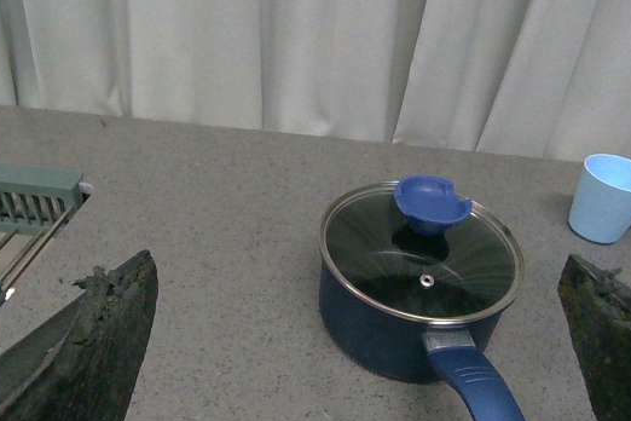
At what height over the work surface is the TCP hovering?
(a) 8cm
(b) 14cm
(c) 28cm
(c)
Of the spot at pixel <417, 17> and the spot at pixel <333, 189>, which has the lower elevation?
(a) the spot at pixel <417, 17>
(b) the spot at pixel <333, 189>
(b)
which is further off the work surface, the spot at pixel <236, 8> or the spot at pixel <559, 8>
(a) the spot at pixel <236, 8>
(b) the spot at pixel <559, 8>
(b)
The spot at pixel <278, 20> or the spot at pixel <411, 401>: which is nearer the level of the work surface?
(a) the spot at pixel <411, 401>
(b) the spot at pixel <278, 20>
(a)
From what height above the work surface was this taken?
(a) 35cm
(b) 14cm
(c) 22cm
(a)
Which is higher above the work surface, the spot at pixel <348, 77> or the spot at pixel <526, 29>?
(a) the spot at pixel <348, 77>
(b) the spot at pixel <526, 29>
(b)
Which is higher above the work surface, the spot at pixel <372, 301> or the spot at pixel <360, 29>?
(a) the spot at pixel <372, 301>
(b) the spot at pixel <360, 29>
(b)
